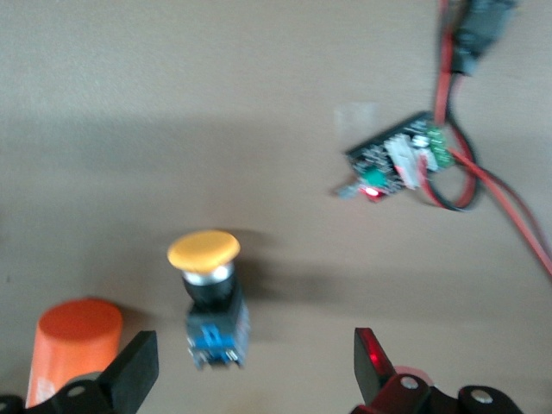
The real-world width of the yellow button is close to 4 centimeters.
